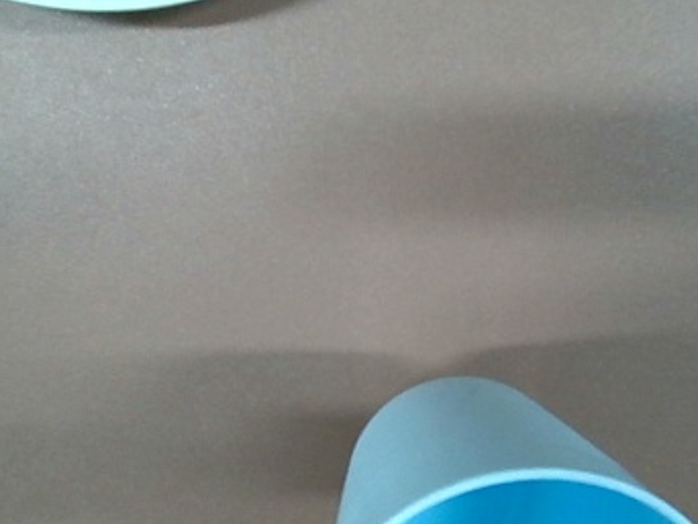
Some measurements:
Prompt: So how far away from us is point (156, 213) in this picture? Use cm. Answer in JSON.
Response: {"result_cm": 23.3}

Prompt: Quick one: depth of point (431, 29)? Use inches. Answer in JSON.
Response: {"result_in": 8.7}

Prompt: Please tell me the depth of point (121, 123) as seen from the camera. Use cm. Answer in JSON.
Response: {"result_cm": 22.8}

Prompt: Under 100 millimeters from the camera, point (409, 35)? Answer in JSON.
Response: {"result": false}

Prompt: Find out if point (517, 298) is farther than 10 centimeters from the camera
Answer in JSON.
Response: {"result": true}

